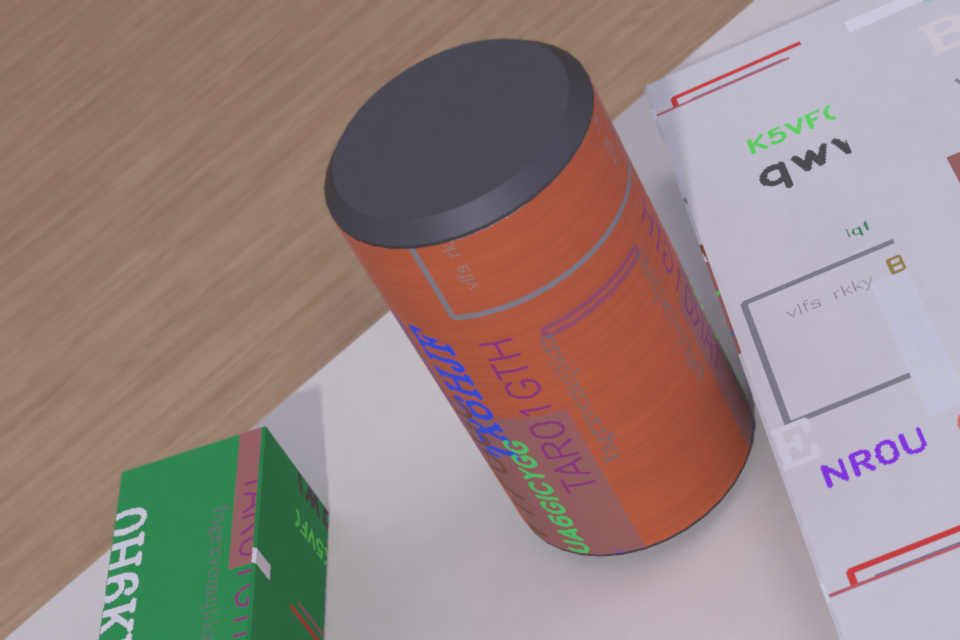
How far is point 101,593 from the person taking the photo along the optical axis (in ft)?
1.963

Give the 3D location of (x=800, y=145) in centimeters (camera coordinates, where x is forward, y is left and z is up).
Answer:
(55.5, -8.5, 4.6)

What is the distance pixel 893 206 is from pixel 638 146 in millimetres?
127

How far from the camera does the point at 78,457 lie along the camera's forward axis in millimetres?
2021

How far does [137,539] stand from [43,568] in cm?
142.9

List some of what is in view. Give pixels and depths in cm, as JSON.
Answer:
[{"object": "can", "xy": [542, 293], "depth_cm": 46.4}]

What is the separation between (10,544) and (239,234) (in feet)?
1.323

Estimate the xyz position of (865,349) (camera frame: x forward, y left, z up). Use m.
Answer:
(0.496, -0.091, -0.007)

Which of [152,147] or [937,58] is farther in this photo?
[152,147]

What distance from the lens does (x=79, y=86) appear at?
2.500 meters

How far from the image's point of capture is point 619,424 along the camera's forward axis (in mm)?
493

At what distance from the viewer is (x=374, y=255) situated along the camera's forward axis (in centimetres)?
46.4

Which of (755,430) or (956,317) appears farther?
(755,430)

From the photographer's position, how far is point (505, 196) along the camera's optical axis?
44.8 centimetres

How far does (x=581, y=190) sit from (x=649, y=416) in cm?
6.6

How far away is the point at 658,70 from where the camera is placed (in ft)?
6.776

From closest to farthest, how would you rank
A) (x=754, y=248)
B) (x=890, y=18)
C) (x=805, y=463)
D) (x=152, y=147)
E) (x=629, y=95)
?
(x=805, y=463)
(x=754, y=248)
(x=890, y=18)
(x=629, y=95)
(x=152, y=147)

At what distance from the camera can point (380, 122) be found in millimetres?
483
